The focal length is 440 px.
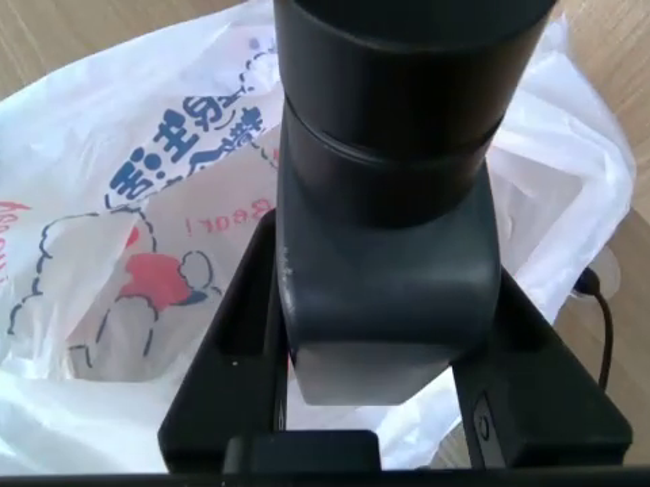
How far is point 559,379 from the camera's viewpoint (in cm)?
7.7

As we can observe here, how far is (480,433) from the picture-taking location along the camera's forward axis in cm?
8.4

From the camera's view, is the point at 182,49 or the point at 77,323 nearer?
the point at 182,49

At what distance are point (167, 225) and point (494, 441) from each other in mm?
276

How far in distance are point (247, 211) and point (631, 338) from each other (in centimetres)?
28.7

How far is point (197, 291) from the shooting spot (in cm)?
30.1

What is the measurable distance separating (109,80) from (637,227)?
0.369 metres

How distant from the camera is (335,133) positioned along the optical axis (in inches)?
2.38

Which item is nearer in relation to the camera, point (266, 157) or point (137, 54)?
point (137, 54)

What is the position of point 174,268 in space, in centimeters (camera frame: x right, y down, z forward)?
(-10.3, 1.7, 30.3)

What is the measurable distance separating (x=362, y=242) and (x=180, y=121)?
203 mm

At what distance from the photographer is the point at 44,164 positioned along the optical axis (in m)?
0.198

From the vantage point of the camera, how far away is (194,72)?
0.231 metres

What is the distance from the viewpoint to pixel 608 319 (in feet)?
1.028

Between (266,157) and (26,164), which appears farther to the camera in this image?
(266,157)

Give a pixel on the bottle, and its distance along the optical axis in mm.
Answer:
(393, 203), 71 mm

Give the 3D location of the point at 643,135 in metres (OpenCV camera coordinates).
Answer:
(0.210, -0.071, 0.292)

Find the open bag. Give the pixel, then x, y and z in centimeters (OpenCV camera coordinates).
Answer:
(92, 257), at (-14.8, 0.9, 28.0)

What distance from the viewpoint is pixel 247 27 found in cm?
21.7
